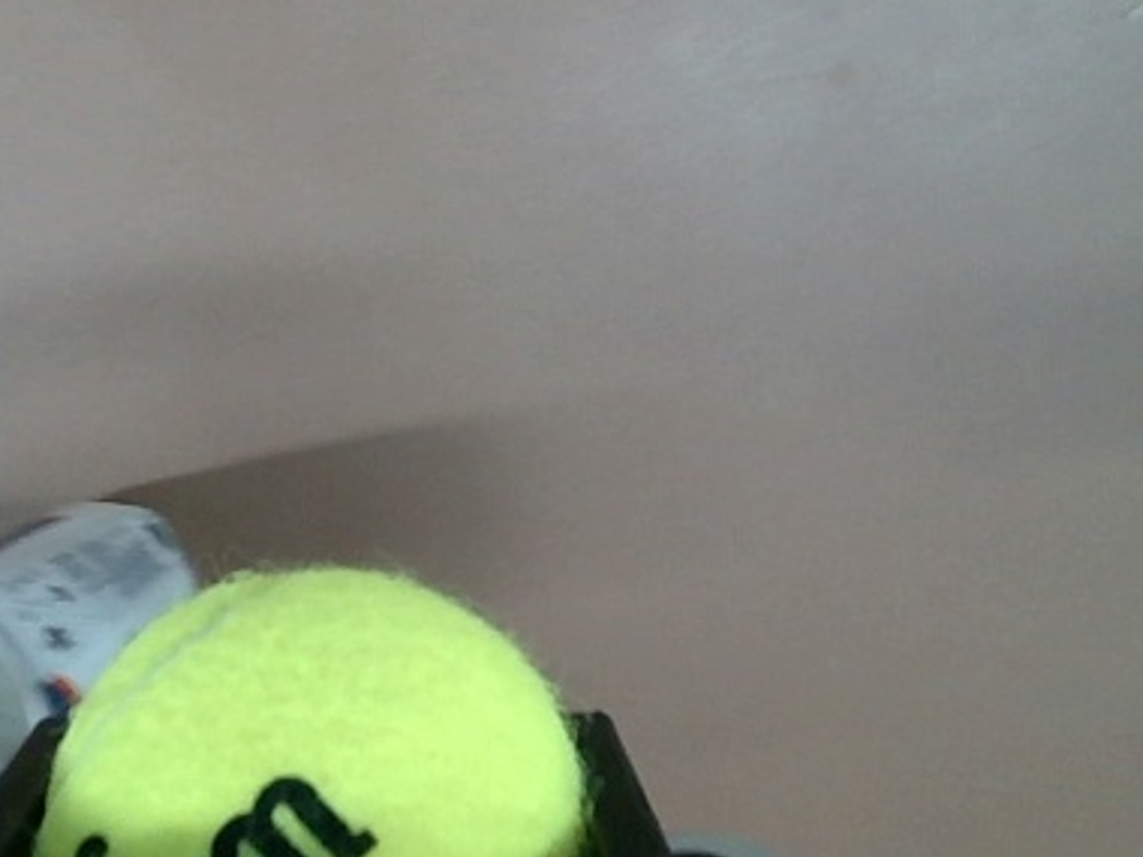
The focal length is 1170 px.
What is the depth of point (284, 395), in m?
0.476
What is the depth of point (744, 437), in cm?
46.8
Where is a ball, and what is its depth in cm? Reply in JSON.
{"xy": [311, 843], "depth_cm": 11.0}
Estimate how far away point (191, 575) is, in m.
0.450
